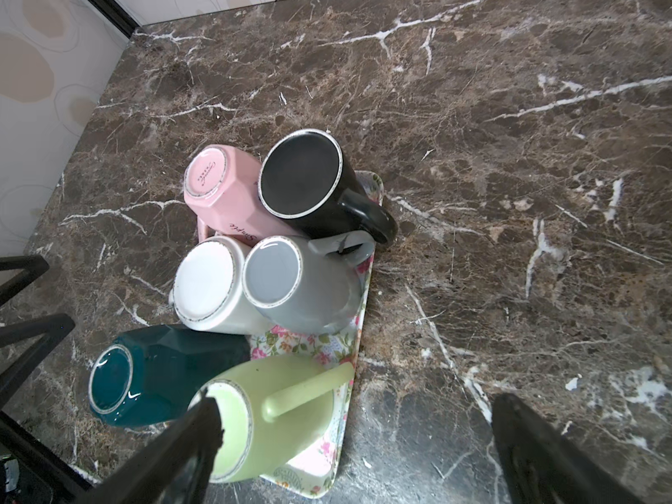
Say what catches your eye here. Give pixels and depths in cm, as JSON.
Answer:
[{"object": "green mug", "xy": [269, 415], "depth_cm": 18.9}]

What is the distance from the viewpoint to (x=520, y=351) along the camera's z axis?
225 mm

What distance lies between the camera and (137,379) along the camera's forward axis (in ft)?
0.744

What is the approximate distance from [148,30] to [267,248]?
702 mm

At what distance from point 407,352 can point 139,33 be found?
829mm

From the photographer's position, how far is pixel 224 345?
294 mm

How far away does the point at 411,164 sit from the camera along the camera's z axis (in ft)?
1.019

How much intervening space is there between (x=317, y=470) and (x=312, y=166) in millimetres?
256

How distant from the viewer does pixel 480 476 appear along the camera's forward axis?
21.5 cm

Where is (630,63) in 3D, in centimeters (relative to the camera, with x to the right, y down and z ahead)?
(28.6, -17.2, 24.8)

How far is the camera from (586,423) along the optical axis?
19.7 cm

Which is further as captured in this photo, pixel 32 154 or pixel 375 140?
pixel 32 154

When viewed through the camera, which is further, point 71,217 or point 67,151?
point 67,151

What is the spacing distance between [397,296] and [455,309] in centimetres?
5.5

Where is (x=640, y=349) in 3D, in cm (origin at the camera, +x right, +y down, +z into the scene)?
(23.1, 6.9, 19.5)

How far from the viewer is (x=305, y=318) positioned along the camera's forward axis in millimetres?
226

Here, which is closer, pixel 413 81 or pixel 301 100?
pixel 413 81

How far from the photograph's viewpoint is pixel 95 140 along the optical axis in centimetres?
58.9
